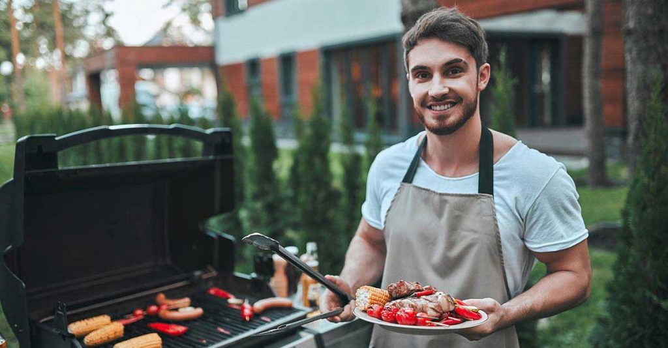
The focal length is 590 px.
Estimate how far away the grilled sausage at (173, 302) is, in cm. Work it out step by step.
Edges: (155, 298), (190, 304)
Physical size: about 15.4 cm
Apparent size = sqrt((190 - 155)^2 + (304 - 298)^2) = 36 px
Distance = focal length * physical size / apparent size = 590 * 15.4 / 36 = 252.4 cm
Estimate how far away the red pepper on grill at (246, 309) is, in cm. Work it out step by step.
Edges: (246, 299), (247, 321)
Physical size: about 9.0 cm
Apparent size = sqrt((247 - 246)^2 + (321 - 299)^2) = 22 px
Distance = focal length * physical size / apparent size = 590 * 9.0 / 22 = 241.4 cm
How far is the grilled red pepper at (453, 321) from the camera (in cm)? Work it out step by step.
Edges: (440, 321), (463, 321)
Physical size: about 6.2 cm
Apparent size = 463 - 440 = 23 px
Distance = focal length * physical size / apparent size = 590 * 6.2 / 23 = 159.0 cm
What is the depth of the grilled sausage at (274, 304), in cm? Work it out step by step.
Edges: (251, 307), (291, 300)
Physical size: about 17.2 cm
Apparent size = sqrt((291 - 251)^2 + (307 - 300)^2) = 41 px
Distance = focal length * physical size / apparent size = 590 * 17.2 / 41 = 247.5 cm
